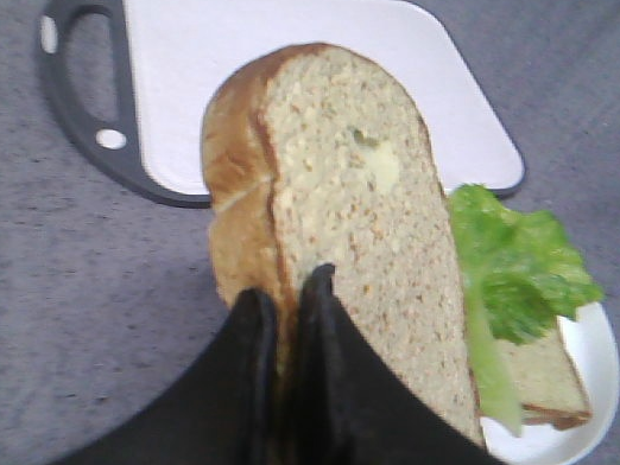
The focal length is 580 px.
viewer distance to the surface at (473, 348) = 31.9 cm
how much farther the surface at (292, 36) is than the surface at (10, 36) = 9.6 cm
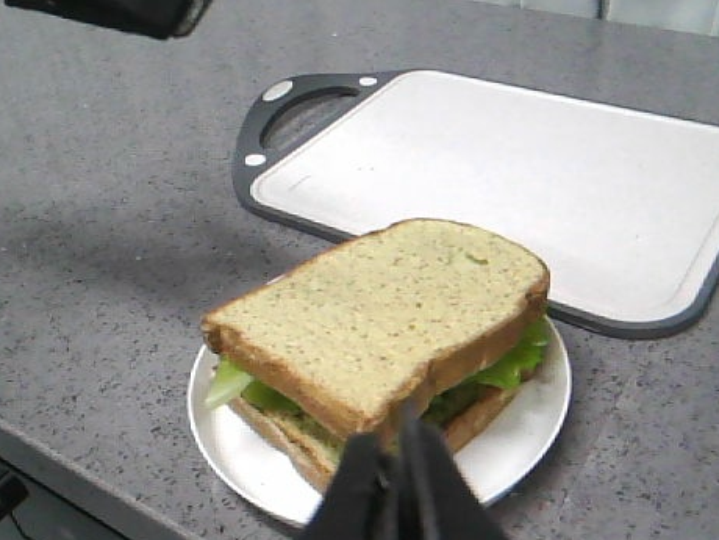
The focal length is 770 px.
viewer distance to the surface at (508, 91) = 63.2 cm
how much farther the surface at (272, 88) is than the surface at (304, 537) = 54.2 cm
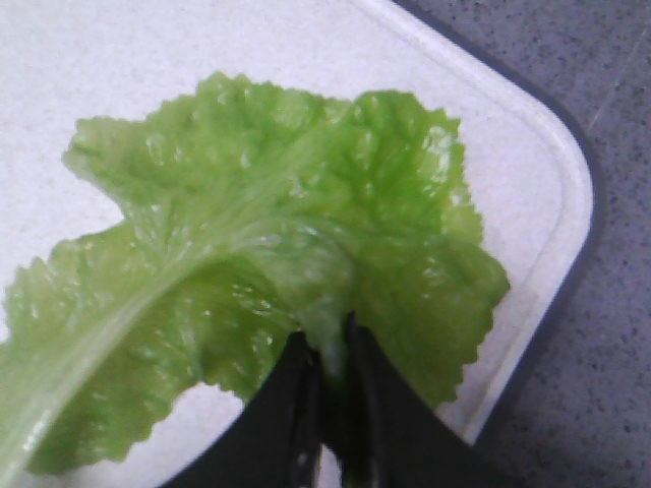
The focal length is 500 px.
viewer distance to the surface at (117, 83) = 15.4 cm
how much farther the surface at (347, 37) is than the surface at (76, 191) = 2.6 cm
